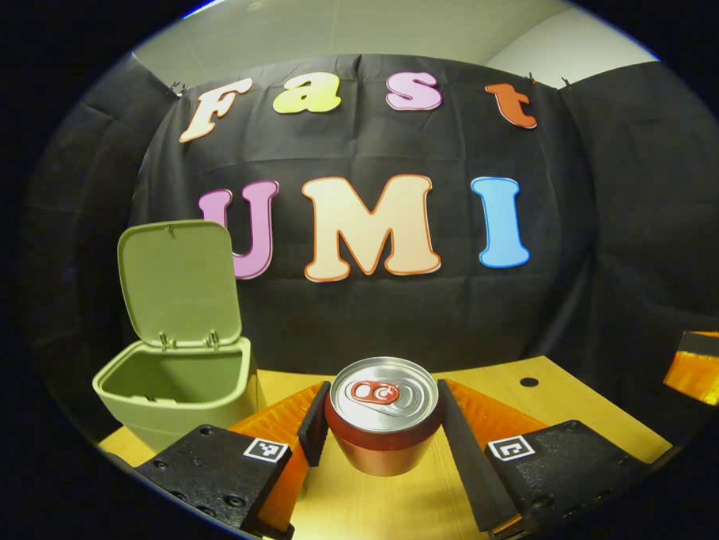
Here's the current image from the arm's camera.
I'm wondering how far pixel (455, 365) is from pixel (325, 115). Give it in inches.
Around 36.8 inches
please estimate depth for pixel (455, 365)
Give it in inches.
Around 26.2 inches
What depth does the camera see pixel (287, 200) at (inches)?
Around 24.4 inches
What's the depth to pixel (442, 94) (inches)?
Around 23.5 inches
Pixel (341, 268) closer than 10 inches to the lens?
No
